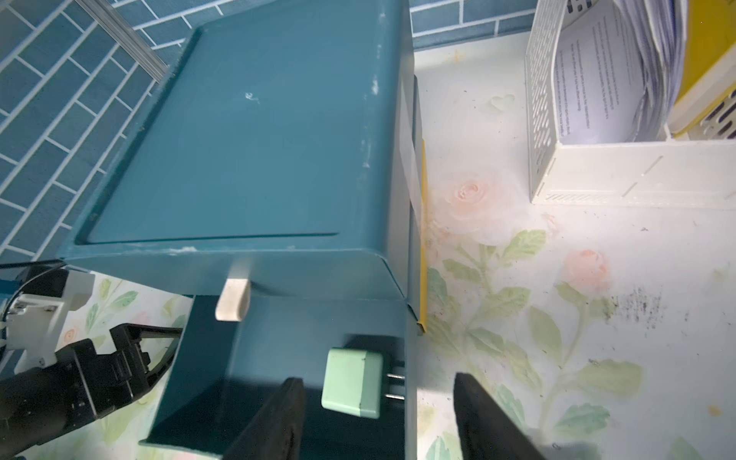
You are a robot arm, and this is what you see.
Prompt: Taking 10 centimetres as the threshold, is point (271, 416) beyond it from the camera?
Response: No

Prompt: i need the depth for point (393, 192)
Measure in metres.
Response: 0.116 metres

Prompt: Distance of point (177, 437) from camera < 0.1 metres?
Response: No

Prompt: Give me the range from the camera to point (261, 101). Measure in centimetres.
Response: 15.7 centimetres

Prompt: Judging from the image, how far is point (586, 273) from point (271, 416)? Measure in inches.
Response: 12.9 inches

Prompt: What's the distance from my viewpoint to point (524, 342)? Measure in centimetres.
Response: 26.3 centimetres

